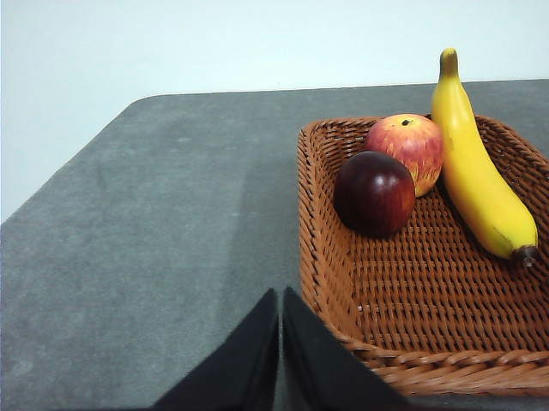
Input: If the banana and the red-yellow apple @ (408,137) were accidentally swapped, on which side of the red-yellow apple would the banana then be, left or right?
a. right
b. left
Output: b.
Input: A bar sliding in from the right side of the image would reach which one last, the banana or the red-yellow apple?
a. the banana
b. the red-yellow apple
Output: b.
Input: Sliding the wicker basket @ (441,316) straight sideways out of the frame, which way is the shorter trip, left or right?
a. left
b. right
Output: b.
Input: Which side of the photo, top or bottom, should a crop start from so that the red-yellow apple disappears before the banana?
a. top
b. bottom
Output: a.
